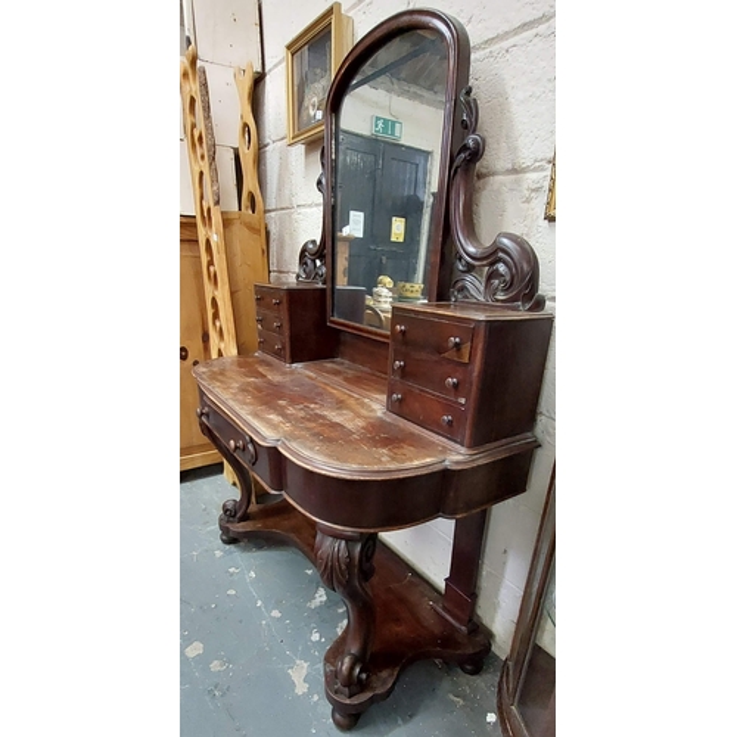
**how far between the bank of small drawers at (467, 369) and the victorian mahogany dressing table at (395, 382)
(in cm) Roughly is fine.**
Roughly 20 centimeters

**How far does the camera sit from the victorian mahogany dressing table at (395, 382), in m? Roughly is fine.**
Roughly 1.05 meters

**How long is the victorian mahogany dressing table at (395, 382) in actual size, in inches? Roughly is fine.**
Roughly 65 inches

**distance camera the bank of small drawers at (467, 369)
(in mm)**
Roughly 895 millimeters

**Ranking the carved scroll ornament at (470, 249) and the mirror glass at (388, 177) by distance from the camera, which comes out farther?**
The mirror glass

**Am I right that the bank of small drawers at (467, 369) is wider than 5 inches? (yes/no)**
Yes

